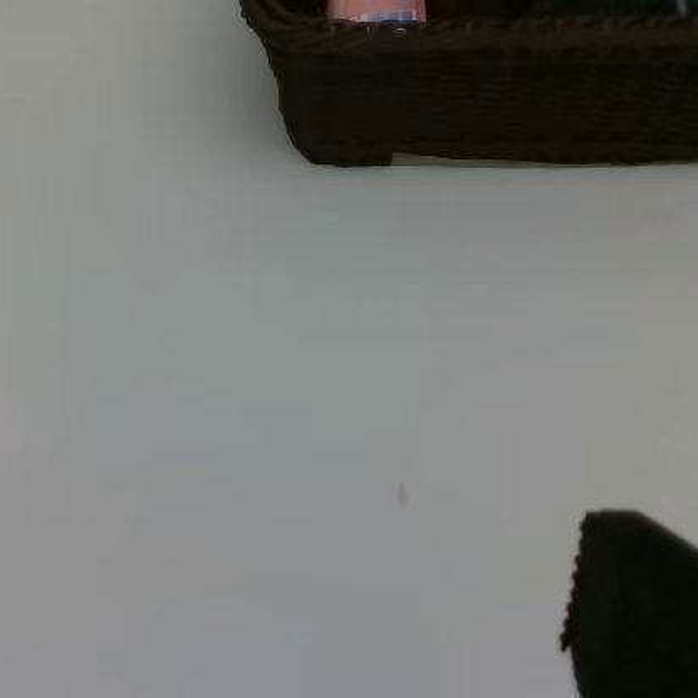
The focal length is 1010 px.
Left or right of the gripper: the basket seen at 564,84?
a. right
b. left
a. right
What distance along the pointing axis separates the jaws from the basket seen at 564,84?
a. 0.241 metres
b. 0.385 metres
b. 0.385 metres
